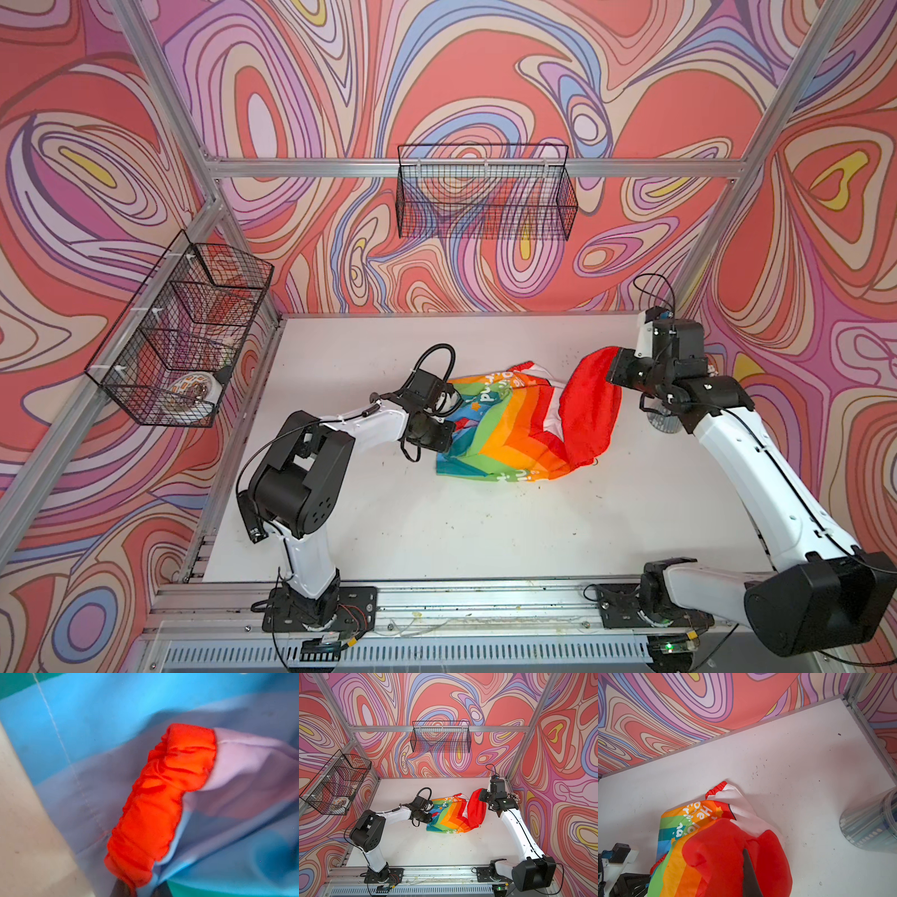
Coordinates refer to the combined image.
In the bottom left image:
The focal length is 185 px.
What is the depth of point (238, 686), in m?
0.090
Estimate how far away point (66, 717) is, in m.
0.081
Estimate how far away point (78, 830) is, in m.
0.092
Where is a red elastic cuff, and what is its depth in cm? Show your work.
Pixel: (159, 799)
Edge pixels: (118, 878), (199, 726)
Apparent span = √((199 - 118)² + (878 - 726)²) = 172 px
Real span ≈ 7.0 cm
Depth = focal length · real span / apparent span = 185 · 7.0 / 172 = 7.5 cm
